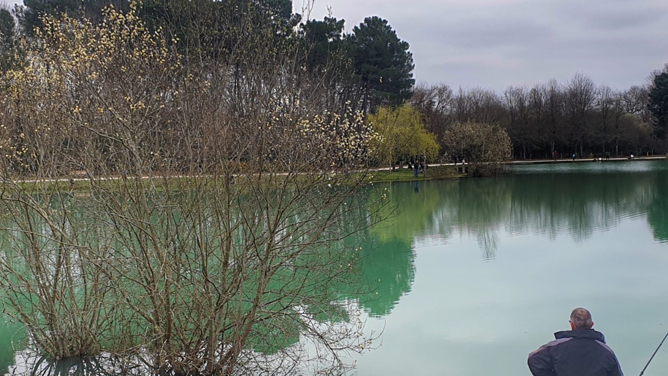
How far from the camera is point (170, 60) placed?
12.8m

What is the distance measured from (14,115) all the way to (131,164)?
7.98 ft

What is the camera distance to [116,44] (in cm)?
1250

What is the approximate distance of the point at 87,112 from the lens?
12398mm

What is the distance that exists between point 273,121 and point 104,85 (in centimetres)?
296

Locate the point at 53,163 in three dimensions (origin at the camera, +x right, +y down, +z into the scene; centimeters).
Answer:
(-516, -45, 1296)

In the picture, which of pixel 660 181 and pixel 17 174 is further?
pixel 660 181

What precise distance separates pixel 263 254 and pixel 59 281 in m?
4.29

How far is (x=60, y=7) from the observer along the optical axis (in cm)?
5488

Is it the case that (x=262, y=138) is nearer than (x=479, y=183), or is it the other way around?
(x=262, y=138)

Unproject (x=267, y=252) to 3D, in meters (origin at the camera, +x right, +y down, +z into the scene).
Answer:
(-1.22, 1.17, 12.93)

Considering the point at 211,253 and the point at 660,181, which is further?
the point at 660,181

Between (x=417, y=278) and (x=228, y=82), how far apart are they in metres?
12.0

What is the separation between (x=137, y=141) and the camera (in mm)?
12337

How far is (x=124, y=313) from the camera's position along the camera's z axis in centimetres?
1413

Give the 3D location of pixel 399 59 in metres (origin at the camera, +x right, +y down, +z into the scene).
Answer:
(6.09, -12.14, 69.10)

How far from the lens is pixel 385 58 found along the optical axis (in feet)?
221

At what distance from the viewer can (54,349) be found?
547 inches

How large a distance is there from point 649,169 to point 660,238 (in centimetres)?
5191

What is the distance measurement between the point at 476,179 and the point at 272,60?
59.9m

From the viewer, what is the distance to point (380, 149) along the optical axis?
25.7 meters
